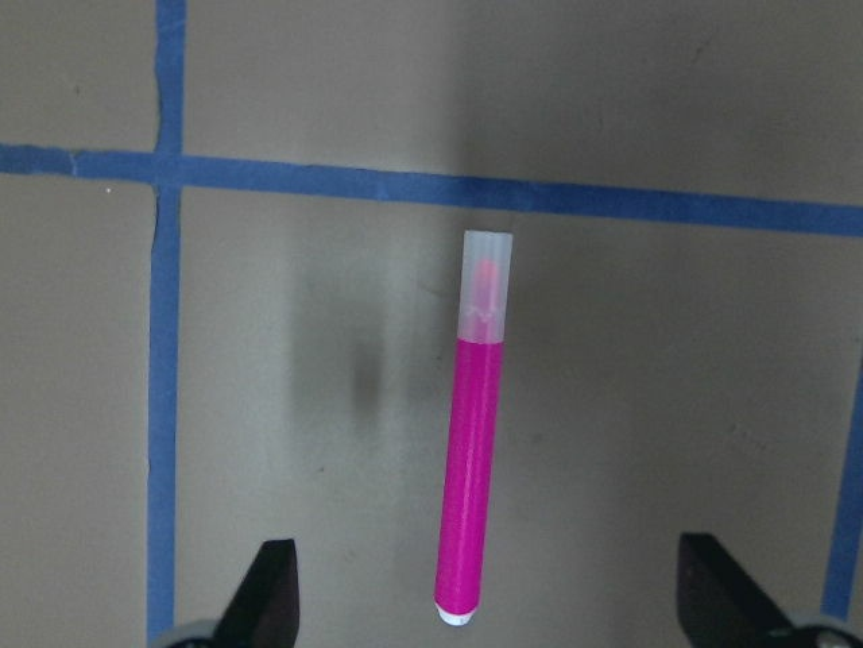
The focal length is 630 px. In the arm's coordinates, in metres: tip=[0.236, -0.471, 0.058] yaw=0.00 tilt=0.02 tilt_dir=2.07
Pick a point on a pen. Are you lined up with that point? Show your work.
Pen: at (473, 485)
Going straight down, the gripper lands at: (475, 483)
Offset right in the picture ≈ -0.001 m
Offset up in the picture ≈ -0.001 m
Picture right, in the arm's axes = (cos(yaw), sin(yaw)) = (cos(0.00), sin(0.00)) = (1.000, 0.000)
Picture up, in the arm's axes = (-sin(yaw), cos(yaw)) = (0.000, 1.000)
Move = offset right × picture right + offset up × picture up = -0.001 × (1.000, 0.000) + (-0.001) × (0.000, 1.000) = (-0.001, -0.001) m
New position = tip + move = (0.236, -0.471) + (-0.001, -0.001) = (0.235, -0.472) m
Distance to move = √((-0.001)² + (-0.001)²) = 0.001 m
Lined up (within 0.02 m)? 0.001 < 0.02, so yes
